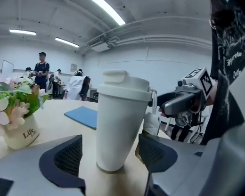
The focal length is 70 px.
the cup at [120, 122] vs the spot at [69, 62] farther: The spot at [69, 62].
camera-to-spot at [108, 57] distance: 3.51 m.
the spot at [111, 150] camera distance: 0.10 m.
closer to camera (the spot at [122, 90] vs the spot at [170, 109]): The spot at [122, 90].
the spot at [146, 69] distance from lens: 2.67 m.
the spot at [56, 63] distance from lens: 2.93 m.
true distance the cup at [120, 122] to the spot at [170, 109]: 0.11 m.
3D distance between the spot at [56, 63] and the spot at [108, 57]: 3.19 m.
